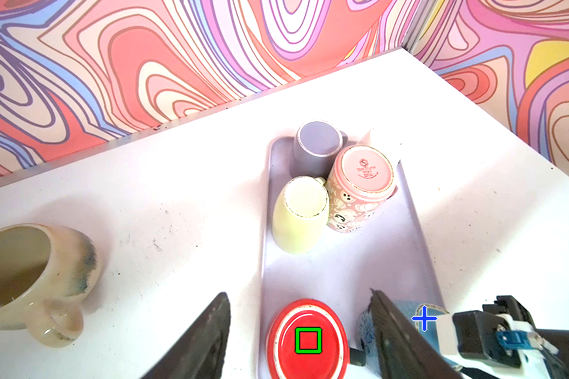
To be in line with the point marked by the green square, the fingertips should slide 0.9 centimetres to the right.
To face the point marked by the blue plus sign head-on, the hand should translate 13.3 centimetres to the right and 13.5 centimetres down.
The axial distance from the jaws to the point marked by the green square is 6.6 centimetres.
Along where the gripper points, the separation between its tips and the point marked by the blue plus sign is 8.1 centimetres.
